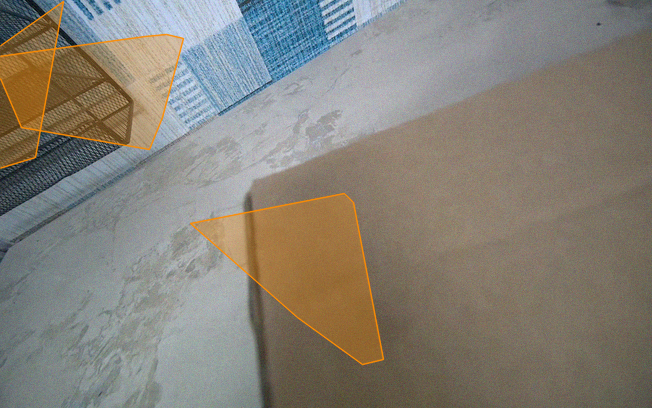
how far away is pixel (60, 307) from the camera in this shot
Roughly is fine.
294 mm
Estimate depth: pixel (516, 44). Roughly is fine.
288 mm
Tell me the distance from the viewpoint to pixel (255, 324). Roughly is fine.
200 mm
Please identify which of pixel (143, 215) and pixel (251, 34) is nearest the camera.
Pixel (143, 215)
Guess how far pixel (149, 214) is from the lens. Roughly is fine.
343 mm
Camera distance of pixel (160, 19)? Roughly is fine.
365 mm
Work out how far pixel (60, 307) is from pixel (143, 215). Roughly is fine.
139 mm
